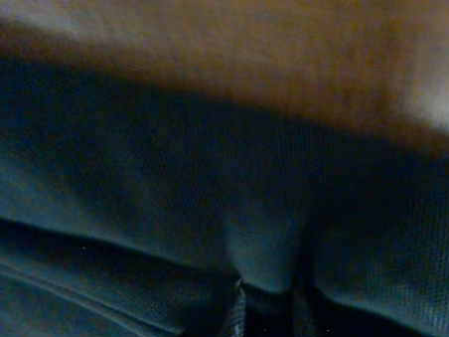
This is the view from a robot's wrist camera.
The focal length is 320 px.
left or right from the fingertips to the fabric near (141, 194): Left
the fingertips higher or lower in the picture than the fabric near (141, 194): Lower
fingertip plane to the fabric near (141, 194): 1.2 cm
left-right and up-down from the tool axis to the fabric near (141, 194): Left: 3.7 cm; up: 2.7 cm
